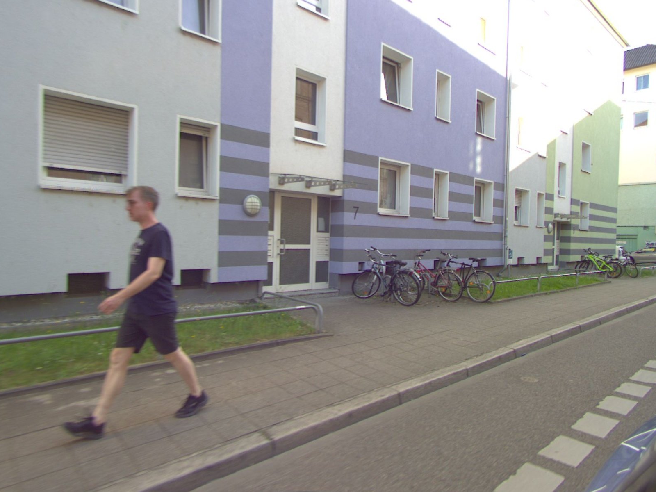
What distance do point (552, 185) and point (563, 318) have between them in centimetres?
1117

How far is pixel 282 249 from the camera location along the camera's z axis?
886cm

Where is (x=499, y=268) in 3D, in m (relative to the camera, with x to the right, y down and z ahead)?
(6.09, 0.77, 14.83)

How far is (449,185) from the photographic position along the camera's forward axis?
40.3 ft

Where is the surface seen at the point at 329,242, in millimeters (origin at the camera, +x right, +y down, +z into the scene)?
(18, -67, 9749)

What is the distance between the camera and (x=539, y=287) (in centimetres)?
1171

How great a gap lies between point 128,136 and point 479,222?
10777mm

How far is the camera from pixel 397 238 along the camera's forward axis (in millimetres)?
10745

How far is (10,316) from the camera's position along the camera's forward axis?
5414 millimetres

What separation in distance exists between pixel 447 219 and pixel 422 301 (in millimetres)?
4108

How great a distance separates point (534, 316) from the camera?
7937 mm

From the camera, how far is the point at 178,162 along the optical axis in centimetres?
716

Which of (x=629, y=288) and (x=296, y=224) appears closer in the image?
(x=296, y=224)

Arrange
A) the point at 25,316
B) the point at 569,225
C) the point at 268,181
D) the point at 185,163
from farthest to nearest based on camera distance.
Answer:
the point at 569,225 > the point at 268,181 > the point at 185,163 > the point at 25,316

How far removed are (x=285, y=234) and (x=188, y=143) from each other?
2.73 metres

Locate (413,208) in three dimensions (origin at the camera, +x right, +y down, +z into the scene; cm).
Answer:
(232, -98, 1112)

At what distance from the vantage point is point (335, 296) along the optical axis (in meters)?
9.28

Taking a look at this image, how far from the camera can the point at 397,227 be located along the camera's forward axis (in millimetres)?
10711

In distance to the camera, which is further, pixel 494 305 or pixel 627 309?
pixel 627 309

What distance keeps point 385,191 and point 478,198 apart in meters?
5.08

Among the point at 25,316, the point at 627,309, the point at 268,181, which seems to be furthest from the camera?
the point at 627,309

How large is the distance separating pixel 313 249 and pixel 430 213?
403 cm
